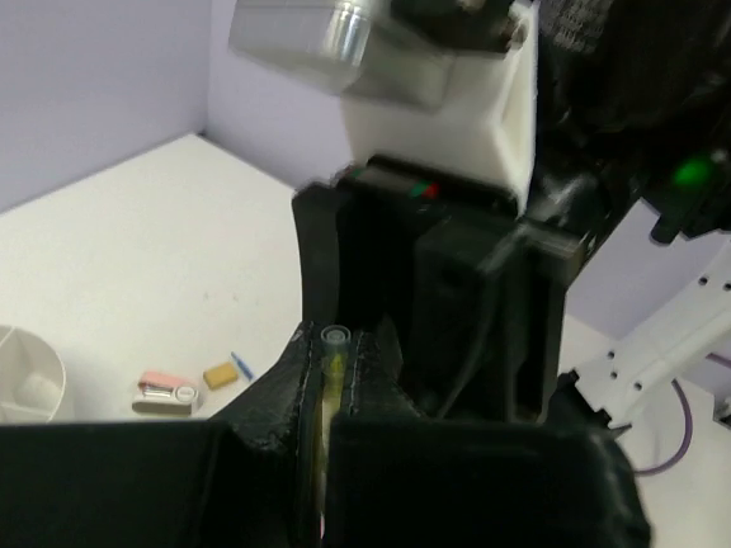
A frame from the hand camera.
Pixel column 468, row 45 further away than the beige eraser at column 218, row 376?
no
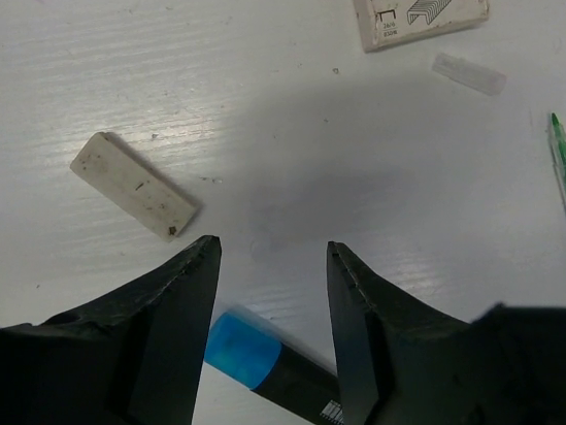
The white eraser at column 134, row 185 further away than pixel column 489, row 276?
no
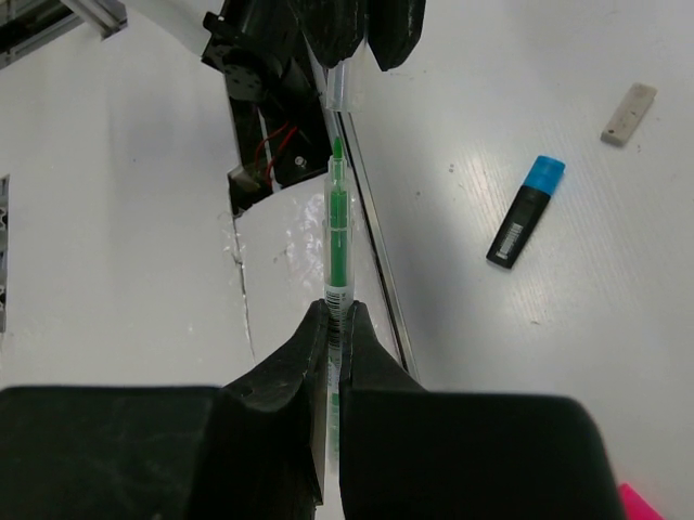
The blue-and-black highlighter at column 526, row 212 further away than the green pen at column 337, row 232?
yes
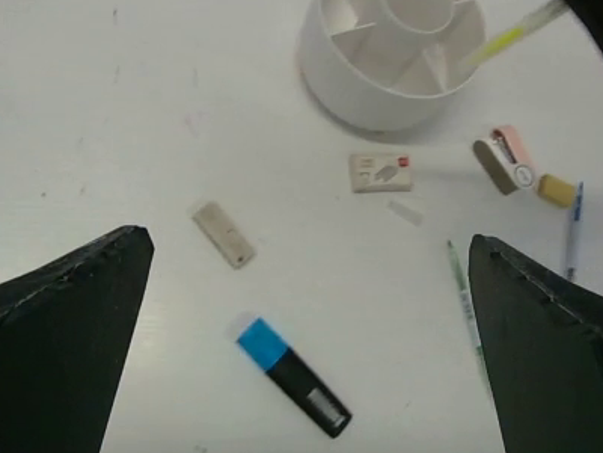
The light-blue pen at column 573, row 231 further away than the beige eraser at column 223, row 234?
yes
